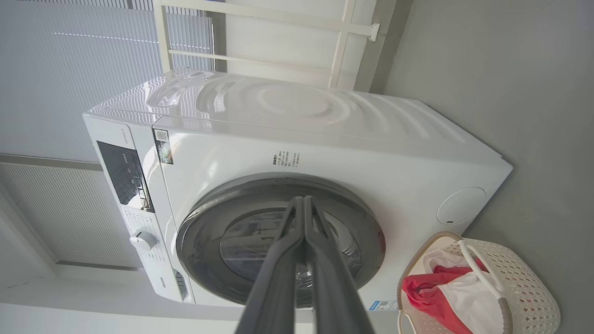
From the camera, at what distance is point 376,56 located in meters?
1.06

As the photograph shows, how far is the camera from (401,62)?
981mm

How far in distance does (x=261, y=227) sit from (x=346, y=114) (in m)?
0.34

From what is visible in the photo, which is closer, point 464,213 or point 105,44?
point 464,213

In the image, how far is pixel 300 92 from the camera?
2.173ft

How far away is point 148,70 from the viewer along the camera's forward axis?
118.4 centimetres

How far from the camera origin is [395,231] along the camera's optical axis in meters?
0.54

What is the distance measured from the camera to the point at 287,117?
49.1cm

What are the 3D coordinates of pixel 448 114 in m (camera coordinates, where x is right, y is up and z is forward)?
(0.452, 0.206, 0.667)

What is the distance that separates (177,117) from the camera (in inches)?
16.86

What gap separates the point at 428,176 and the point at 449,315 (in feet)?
0.96

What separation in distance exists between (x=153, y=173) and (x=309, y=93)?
45.7 centimetres

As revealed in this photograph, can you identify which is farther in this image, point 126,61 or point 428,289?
point 126,61

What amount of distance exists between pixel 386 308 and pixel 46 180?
80.43 inches

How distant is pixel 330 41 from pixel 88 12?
1.18m

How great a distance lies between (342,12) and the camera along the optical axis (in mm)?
1097

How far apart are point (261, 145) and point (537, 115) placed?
0.54m

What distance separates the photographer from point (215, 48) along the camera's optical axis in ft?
3.86

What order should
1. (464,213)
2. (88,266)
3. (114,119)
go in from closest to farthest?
(114,119), (464,213), (88,266)

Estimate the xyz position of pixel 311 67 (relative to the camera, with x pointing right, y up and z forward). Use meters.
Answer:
(0.080, 0.629, 1.233)

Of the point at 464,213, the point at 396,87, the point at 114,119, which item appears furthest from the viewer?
the point at 396,87

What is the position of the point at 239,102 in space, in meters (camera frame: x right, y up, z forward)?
(-0.132, 0.190, 0.532)
